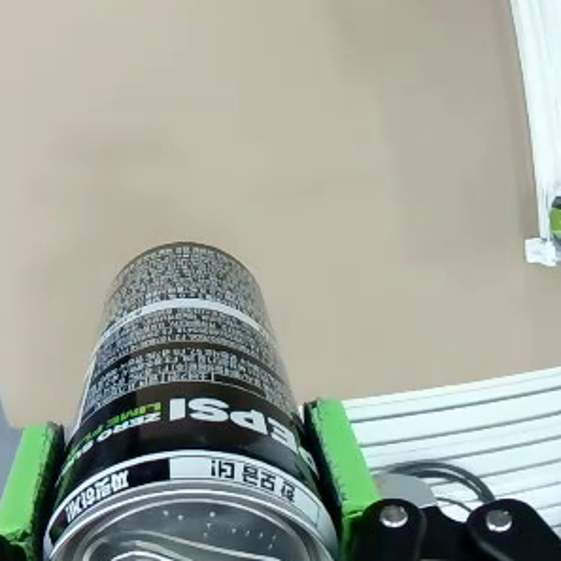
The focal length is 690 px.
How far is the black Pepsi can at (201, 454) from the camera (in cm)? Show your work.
Real size ≈ 4.8 cm
Endpoints: (58, 473), (302, 442)
Size in the image = √((302 − 58)² + (473 − 442)²) = 246 px
Depth = focal length × real size / size in the image = 690 × 4.8 / 246 = 13.5 cm
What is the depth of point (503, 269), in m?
0.53
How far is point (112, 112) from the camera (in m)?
0.56
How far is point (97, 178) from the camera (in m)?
0.56
